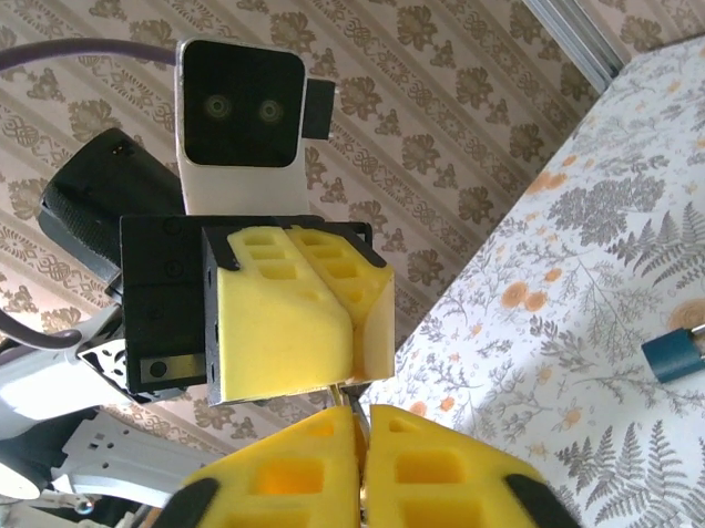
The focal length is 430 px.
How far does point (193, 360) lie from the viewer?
16.1 cm

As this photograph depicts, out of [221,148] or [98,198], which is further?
[98,198]

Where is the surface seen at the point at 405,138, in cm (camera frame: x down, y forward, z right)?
(-20.7, 71.5, 8.7)

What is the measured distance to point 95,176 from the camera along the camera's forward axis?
20.5cm

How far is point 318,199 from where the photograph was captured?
0.706m

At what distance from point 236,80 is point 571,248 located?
486 millimetres

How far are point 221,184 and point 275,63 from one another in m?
0.048

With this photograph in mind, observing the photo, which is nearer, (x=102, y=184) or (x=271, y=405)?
(x=102, y=184)

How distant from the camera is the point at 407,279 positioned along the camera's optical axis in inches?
30.26

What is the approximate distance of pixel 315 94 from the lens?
0.167 meters

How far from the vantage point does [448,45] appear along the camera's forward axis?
69.6 centimetres

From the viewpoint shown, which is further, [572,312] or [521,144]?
[521,144]

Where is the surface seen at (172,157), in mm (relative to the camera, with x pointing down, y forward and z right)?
(-159, 643, -269)

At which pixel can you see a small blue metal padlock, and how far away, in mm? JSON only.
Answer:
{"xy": [675, 354], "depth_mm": 335}

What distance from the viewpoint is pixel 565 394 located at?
408mm

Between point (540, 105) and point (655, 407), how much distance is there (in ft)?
1.894

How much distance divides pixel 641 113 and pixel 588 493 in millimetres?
496

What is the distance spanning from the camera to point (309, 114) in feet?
0.553
